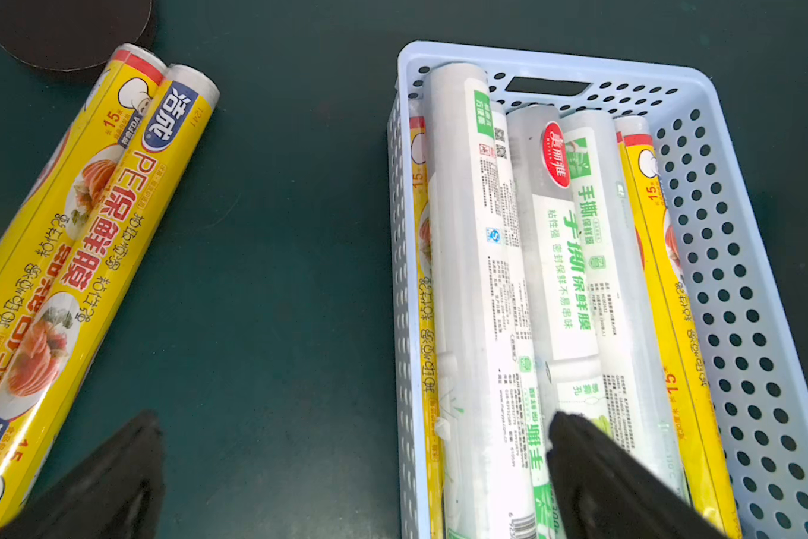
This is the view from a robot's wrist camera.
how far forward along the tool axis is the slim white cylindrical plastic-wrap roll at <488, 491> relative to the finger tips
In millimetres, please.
61 millimetres.
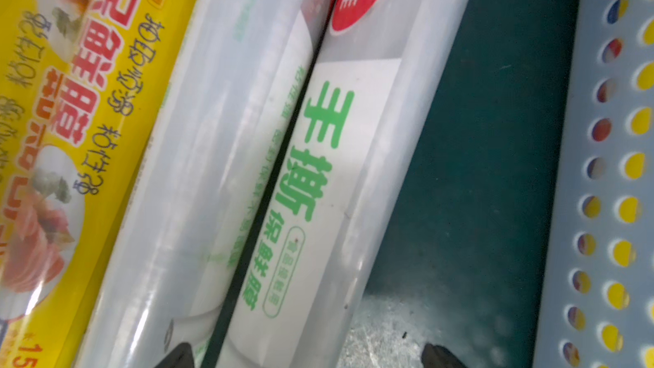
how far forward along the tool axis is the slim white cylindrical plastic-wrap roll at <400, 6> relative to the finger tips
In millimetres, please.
43 millimetres.
